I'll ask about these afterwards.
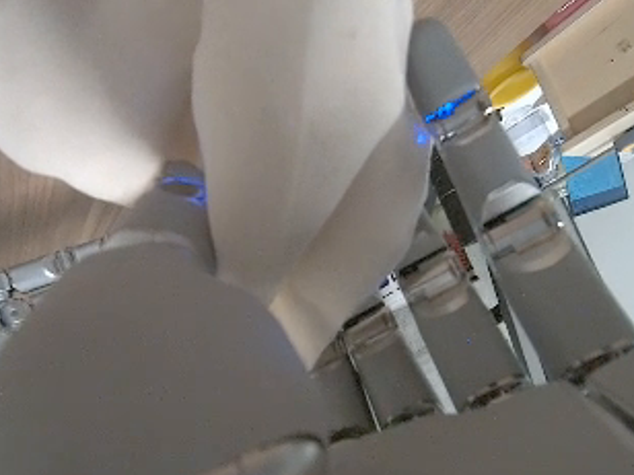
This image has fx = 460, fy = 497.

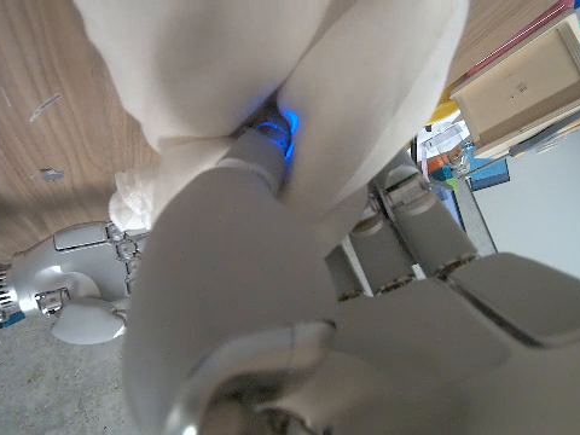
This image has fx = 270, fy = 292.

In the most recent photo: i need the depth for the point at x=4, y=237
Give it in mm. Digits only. 351
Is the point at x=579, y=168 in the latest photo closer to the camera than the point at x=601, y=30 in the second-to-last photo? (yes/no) no
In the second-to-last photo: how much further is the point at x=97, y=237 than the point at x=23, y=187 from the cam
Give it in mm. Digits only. 114
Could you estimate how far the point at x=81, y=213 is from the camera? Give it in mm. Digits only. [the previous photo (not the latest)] 391
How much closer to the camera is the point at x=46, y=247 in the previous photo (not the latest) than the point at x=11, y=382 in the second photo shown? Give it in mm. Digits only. 104
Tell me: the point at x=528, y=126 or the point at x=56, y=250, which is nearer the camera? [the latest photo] point at x=56, y=250
